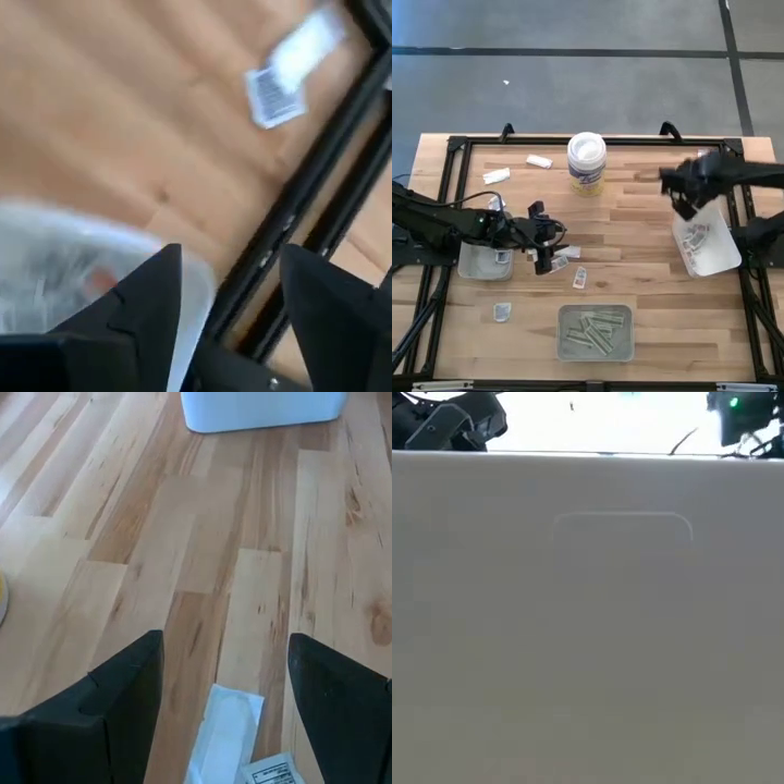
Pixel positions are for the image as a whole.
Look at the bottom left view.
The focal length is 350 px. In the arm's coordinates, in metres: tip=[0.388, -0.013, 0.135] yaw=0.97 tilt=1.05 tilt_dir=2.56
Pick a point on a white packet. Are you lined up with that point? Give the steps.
White packet: at (224, 725)
Where the gripper would land if lowered straight down: (227, 762)
Gap right in the image ≈ -0.001 m
Gap up in the image ≈ 0.021 m
Image right, in the arm's axes = (cos(yaw), sin(yaw)) = (cos(0.97), sin(0.97)) = (0.565, 0.825)
Image up, in the arm's axes = (-sin(yaw), cos(yaw)) = (-0.825, 0.565)
Move = gap right * image right + gap up * image up = -0.001 * (0.565, 0.825) + 0.021 * (-0.825, 0.565) = (-0.018, 0.011) m
Target = tip + move = (0.388, -0.013) + (-0.018, 0.011) = (0.370, -0.002) m
Length of the move = sqrt((-0.018)^2 + 0.011^2) = 0.021 m
Lined up (within 0.02 m)? 0.021 >= 0.02, so no
